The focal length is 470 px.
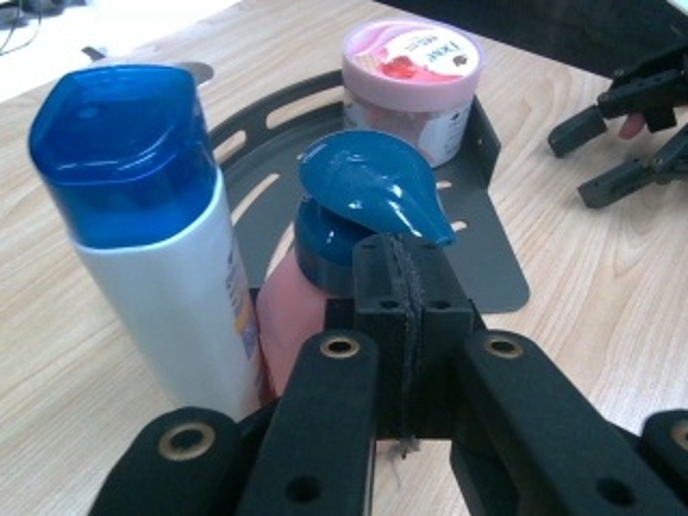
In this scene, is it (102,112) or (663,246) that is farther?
(663,246)

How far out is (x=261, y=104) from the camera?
0.331 m

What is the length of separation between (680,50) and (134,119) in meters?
0.356

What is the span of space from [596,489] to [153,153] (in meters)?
0.090

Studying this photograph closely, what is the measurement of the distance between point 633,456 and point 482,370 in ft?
0.071

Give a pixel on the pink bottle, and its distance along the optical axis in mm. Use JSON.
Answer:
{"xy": [287, 312], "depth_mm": 146}

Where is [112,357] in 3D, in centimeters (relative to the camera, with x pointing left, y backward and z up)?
(12.0, -24.2, -5.2)

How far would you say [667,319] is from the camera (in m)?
0.264

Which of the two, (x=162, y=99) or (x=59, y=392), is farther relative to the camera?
(x=59, y=392)

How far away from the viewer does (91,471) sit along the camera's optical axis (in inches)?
8.11

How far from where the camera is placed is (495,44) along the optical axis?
48.2 centimetres

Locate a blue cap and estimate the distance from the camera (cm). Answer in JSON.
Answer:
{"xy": [136, 196], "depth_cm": 9.3}

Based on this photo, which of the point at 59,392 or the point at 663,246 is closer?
the point at 59,392

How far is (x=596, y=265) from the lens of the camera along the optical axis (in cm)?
28.9

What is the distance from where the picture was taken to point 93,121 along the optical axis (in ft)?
0.310

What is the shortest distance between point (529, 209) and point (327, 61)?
0.819 ft

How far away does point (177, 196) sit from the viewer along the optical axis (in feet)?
0.326

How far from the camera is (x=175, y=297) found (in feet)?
0.368

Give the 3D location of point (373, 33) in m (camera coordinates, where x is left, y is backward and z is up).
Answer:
(-0.021, -0.333, 0.161)
